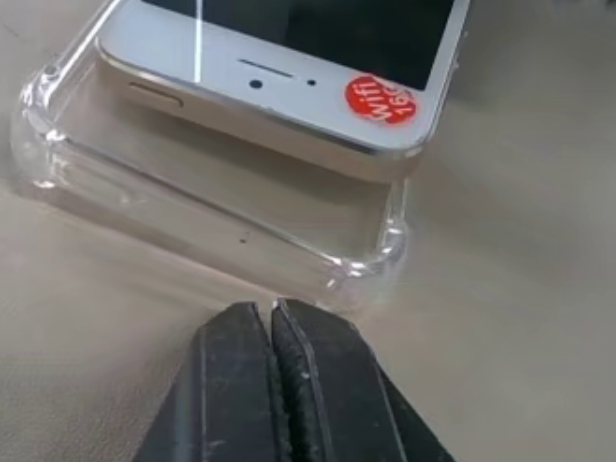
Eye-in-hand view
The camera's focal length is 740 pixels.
[request] The spot at <96, 34> to the spot at <450, 296>, how far in mm?
[reply] 68
[request] Checking: how far is the spot at <450, 296> from my camera right now in mm?
[reply] 119
[request] Is the spot at <180, 217> nearer than 40 mm to the camera or not? Write 1 for yes and 0 for no.
[reply] 0
[request] When you look at this photo, can you tell me which of the two, the spot at <351, 427> or the spot at <66, 94>, is positioned farther away from the camera that took it?
[reply] spot at <66, 94>
[request] Identify whichever of the spot at <317, 320> and the spot at <573, 315> lies farther from the camera.
[reply] spot at <573, 315>
[request] Estimate the camera's range to the spot at <96, 34>. Measure in mm.
[reply] 113
